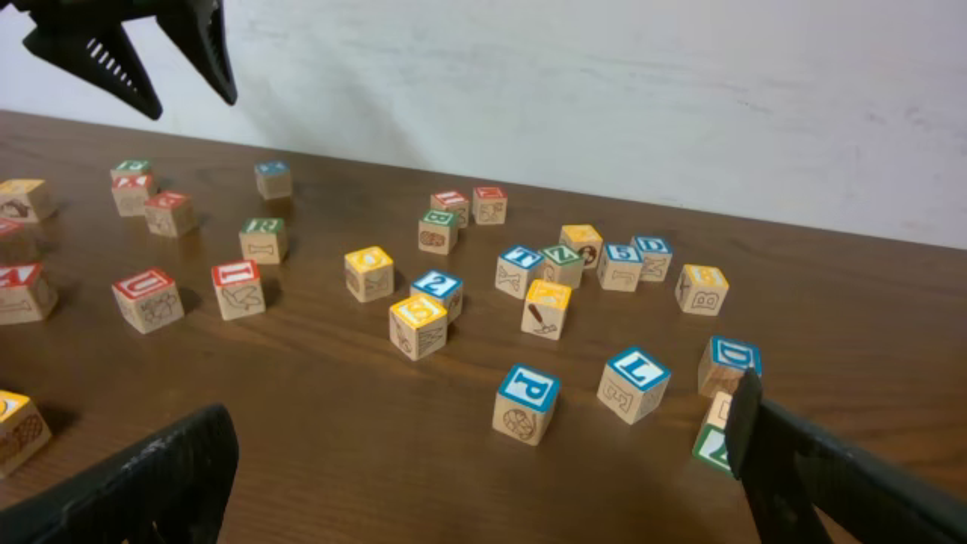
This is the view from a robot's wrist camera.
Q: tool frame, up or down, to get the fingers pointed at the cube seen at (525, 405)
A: down
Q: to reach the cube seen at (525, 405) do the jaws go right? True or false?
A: true
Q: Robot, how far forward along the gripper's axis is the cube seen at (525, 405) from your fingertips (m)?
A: 0.149
